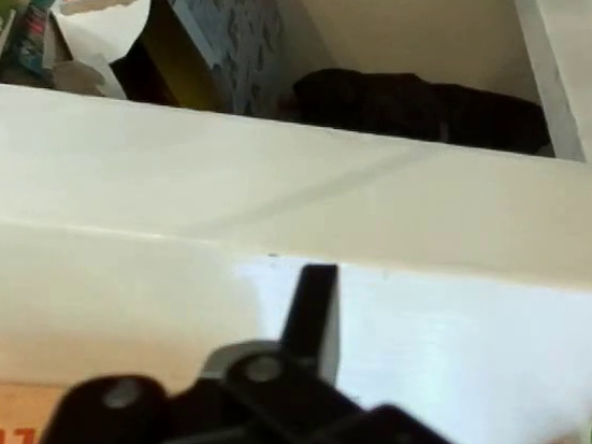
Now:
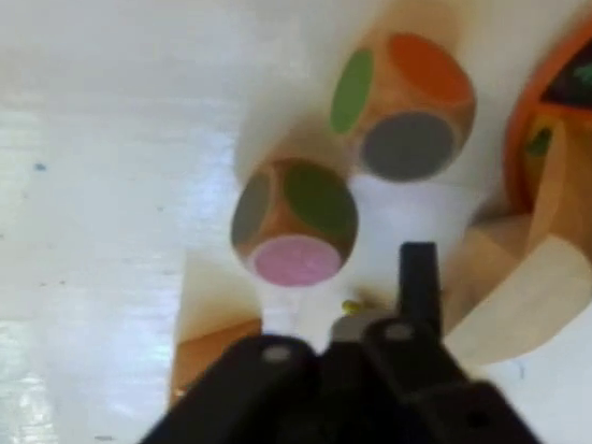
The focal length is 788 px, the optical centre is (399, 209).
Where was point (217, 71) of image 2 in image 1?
[536, 412]
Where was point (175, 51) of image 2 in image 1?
[521, 405]
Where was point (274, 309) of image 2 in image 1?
out of view
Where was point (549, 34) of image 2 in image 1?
out of view
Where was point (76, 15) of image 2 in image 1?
[484, 392]
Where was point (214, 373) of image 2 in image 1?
on the gripper
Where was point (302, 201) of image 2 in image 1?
out of view
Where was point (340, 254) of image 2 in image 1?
out of view
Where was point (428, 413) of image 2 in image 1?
on the gripper
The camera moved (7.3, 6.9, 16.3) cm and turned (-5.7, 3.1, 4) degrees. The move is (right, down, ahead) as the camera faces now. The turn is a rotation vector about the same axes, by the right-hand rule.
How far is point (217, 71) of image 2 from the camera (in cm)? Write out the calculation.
In image 1: (536, 412)
Lens distortion: small
Corrected for the turn = (536, 412) rotated by (5.7, -3.1, -4) degrees = (501, 321)
Shift in x = 501 - 217 = 284 px
Pixels from centre = 501 - 399 = 102 px
Depth = (focal length * move right - pixels from centre * move ahead) / shift = (788 * 7.3 - 102 * 16.3) / 284 = (5752.4 - 1662.6) / 284 = 4089.8 / 284 = 14.4 cm
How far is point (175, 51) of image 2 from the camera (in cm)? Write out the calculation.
In image 1: (521, 405)
Lens distortion: small
Corrected for the turn = (521, 405) rotated by (5.7, -3.1, -4) degrees = (486, 315)
Shift in x = 486 - 175 = 311 px
Pixels from centre = 486 - 399 = 87 px
Depth = (focal length * move right - pixels from centre * move ahead) / shift = (788 * 7.3 - 87 * 16.3) / 311 = (5752.4 - 1418.1) / 311 = 4334.3 / 311 = 13.9 cm
